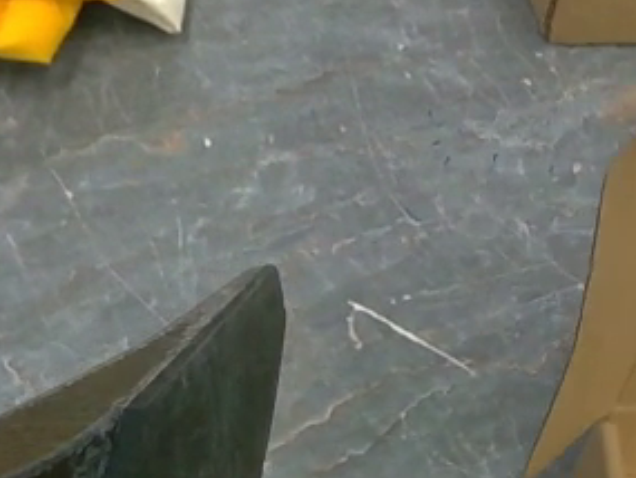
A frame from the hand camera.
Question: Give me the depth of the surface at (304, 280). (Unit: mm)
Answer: 430

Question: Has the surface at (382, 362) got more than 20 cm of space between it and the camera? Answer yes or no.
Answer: Yes.

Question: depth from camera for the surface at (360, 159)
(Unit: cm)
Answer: 47.3

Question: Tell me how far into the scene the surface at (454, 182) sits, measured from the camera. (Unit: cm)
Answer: 46.5

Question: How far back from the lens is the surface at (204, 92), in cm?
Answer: 49.7

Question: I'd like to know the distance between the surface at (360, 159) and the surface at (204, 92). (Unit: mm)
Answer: 97

